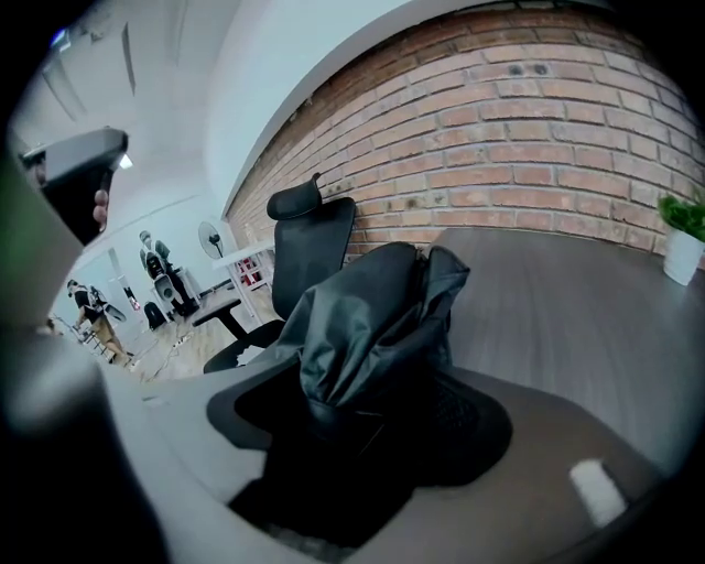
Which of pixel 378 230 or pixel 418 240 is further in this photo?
pixel 378 230

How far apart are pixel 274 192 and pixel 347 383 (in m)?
1.36

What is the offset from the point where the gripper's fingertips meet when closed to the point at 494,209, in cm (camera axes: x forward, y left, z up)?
(25.4, -39.1, 24.2)

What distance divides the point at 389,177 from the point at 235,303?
32.18 inches

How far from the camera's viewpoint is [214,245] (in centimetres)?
273.0

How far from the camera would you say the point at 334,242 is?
2.130 feet

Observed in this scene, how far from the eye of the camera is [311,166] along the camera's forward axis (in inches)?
29.12

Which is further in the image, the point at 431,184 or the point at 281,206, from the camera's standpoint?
the point at 281,206

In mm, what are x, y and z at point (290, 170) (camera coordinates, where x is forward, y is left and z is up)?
(860, 392, 652)

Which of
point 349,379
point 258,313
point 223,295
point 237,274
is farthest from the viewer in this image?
point 223,295

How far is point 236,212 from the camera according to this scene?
2105 millimetres

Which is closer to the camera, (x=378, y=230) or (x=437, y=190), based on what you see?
(x=437, y=190)

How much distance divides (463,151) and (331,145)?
0.53m

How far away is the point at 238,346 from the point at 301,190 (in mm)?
705

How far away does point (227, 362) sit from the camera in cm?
48.8

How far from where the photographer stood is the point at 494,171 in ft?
1.03

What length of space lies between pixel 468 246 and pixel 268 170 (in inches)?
53.03

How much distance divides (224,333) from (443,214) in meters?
2.19

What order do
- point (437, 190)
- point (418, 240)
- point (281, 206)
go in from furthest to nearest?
point (281, 206)
point (418, 240)
point (437, 190)

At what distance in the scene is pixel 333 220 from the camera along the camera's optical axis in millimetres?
661

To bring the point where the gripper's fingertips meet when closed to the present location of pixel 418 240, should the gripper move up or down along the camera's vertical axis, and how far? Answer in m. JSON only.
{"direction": "up", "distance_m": 0.188}

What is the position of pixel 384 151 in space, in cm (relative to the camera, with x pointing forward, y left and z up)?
(48.4, -10.2, 43.5)

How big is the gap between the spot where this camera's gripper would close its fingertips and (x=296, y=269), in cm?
70.6

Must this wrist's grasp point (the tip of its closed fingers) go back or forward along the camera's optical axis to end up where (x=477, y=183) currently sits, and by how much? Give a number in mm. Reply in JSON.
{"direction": "forward", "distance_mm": 252}

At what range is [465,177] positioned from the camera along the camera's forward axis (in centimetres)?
37.3

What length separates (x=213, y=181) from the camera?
6.757 ft

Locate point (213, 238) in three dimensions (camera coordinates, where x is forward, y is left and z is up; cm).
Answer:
(269.4, 286.4, 79.8)
